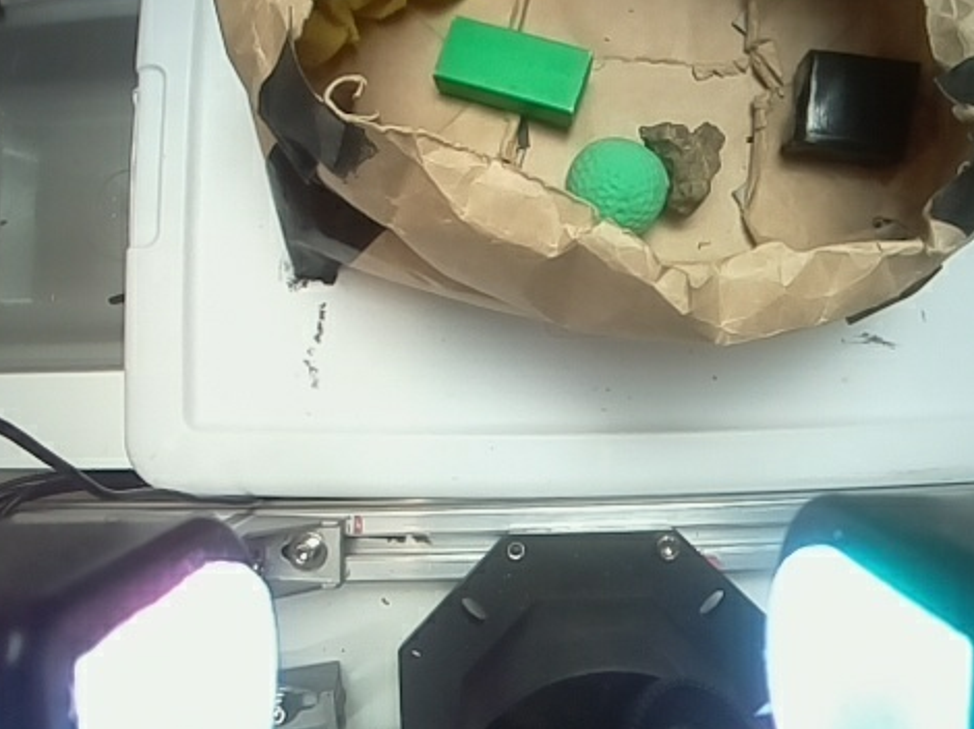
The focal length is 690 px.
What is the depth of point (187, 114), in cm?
30.4
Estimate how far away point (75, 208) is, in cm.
31.8
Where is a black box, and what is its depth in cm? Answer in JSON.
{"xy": [852, 102], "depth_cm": 27.0}
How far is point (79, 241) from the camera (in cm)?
31.6
